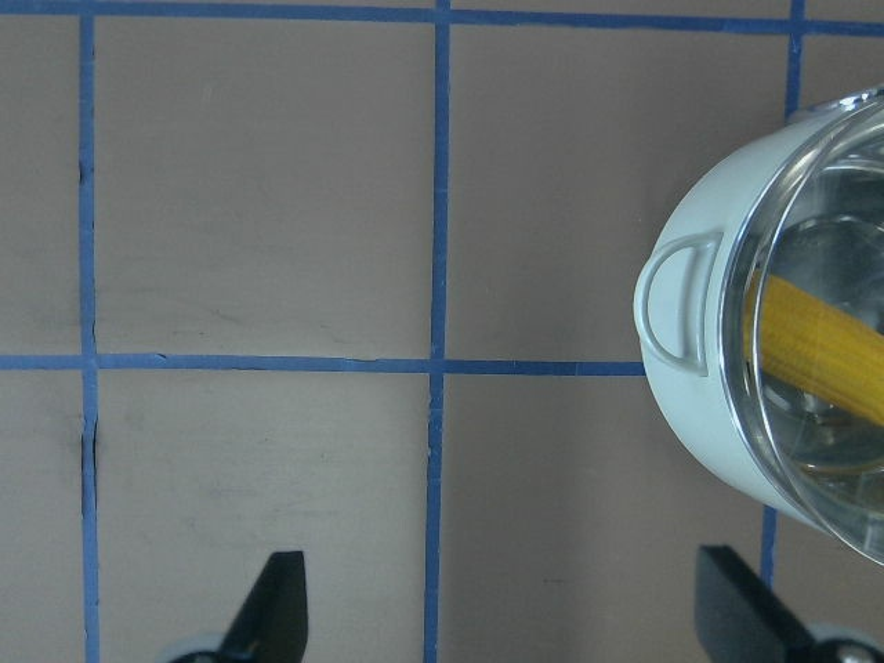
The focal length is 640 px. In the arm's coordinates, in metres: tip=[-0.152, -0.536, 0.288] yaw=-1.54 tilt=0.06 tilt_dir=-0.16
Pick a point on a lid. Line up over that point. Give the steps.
Lid: pixel (803, 300)
Going straight down, the gripper lands at: (459, 398)
Error right in the image: about 0.198 m
Error up in the image: about 0.066 m
Image right, in the arm's axes = (cos(yaw), sin(yaw)) = (cos(-1.54), sin(-1.54)) = (0.031, -1.000)
Image up, in the arm's axes = (-sin(yaw), cos(yaw)) = (1.000, 0.031)
Move = error right * image right + error up * image up = 0.198 * (0.031, -1.000) + 0.066 * (1.000, 0.031) = (0.072, -0.196) m
Target = tip + move = (-0.152, -0.536) + (0.072, -0.196) = (-0.080, -0.732) m
Distance to move = sqrt(0.072^2 + (-0.196)^2) = 0.209 m
Already lined up (within 0.02 m)? 0.209 >= 0.02, so no
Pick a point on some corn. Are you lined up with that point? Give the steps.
Corn: pixel (818, 348)
Going straight down, the gripper lands at: (459, 398)
Error right in the image: about 0.209 m
Error up in the image: about 0.037 m
Image right, in the arm's axes = (cos(yaw), sin(yaw)) = (cos(-1.54), sin(-1.54)) = (0.031, -1.000)
Image up, in the arm's axes = (-sin(yaw), cos(yaw)) = (1.000, 0.031)
Move = error right * image right + error up * image up = 0.209 * (0.031, -1.000) + 0.037 * (1.000, 0.031) = (0.043, -0.208) m
Target = tip + move = (-0.152, -0.536) + (0.043, -0.208) = (-0.109, -0.744) m
Distance to move = sqrt(0.043^2 + (-0.208)^2) = 0.212 m
Lined up (within 0.02 m)? 0.212 >= 0.02, so no
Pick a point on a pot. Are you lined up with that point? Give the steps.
Pot: pixel (760, 303)
Going straight down, the gripper lands at: (459, 398)
Error right in the image: about 0.144 m
Error up in the image: about 0.065 m
Image right, in the arm's axes = (cos(yaw), sin(yaw)) = (cos(-1.54), sin(-1.54)) = (0.031, -1.000)
Image up, in the arm's axes = (-sin(yaw), cos(yaw)) = (1.000, 0.031)
Move = error right * image right + error up * image up = 0.144 * (0.031, -1.000) + 0.065 * (1.000, 0.031) = (0.069, -0.142) m
Target = tip + move = (-0.152, -0.536) + (0.069, -0.142) = (-0.083, -0.678) m
Distance to move = sqrt(0.069^2 + (-0.142)^2) = 0.158 m
Lined up (within 0.02 m)? 0.158 >= 0.02, so no
